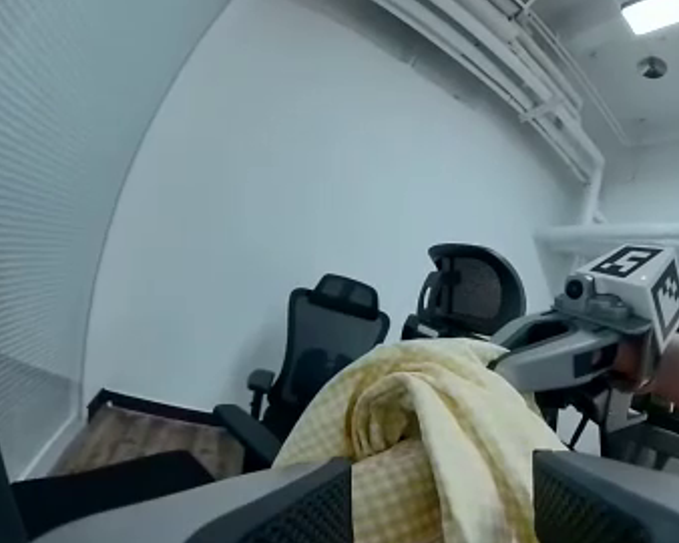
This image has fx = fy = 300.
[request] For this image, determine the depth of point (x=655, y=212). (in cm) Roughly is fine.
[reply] 153cm
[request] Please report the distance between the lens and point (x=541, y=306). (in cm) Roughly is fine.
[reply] 237cm
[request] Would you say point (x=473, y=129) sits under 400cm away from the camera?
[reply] yes
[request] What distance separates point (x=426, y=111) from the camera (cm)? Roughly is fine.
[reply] 203cm
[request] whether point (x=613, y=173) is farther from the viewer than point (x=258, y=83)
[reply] yes
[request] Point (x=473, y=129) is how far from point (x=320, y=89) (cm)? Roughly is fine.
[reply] 117cm
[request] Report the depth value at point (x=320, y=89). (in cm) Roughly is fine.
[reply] 183cm
